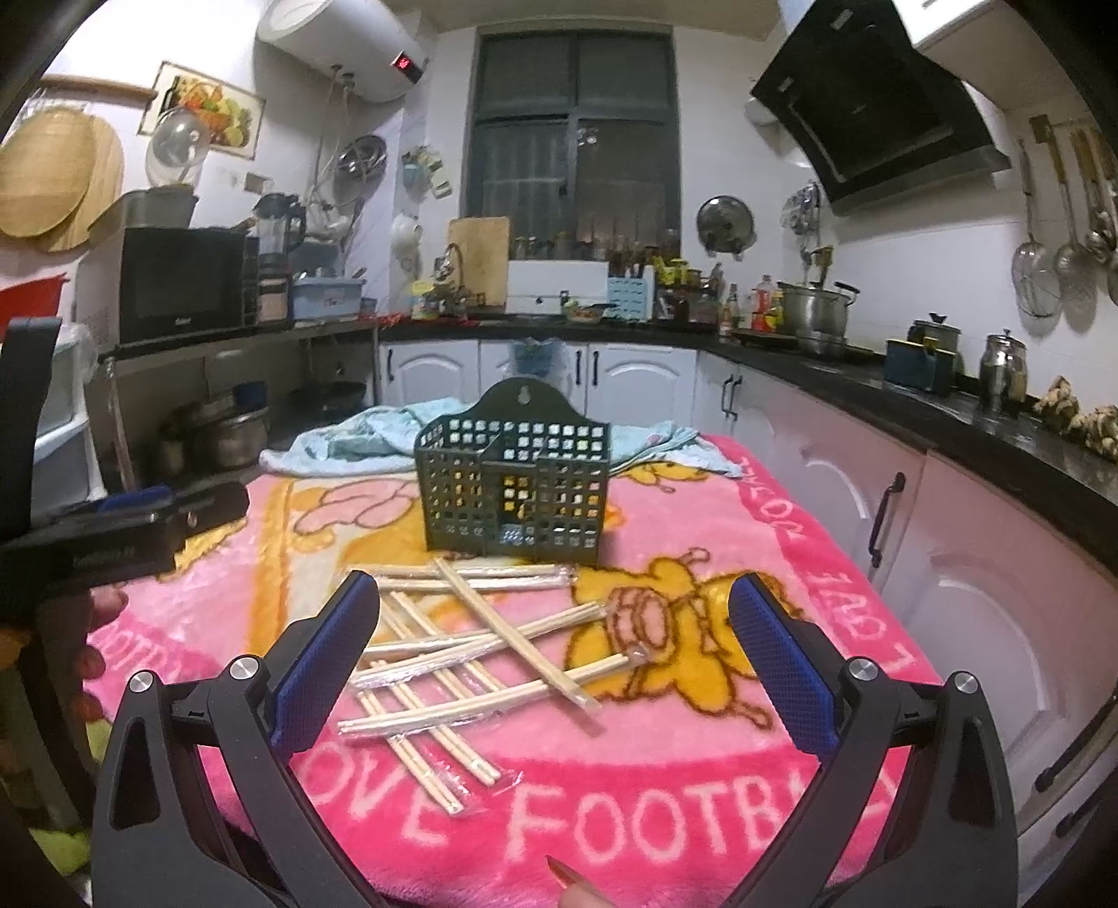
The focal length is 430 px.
1. Depth-wise, which is further back, the light blue cloth at (374, 443) or the green basket at (514, 474)?
the light blue cloth
2. Range to the chopstick at (467, 594)?
32.3 cm
3. How wide should I open the fingers to get around the green basket at (514, 474)?
17.3 cm
4. What's the camera depth reading for the pink blanket at (669, 799)?
16.6 cm
5. Not the pixel distance, the real one: how far is the light blue cloth at (374, 443) from the pink blanket at (669, 799)?
61.5 cm
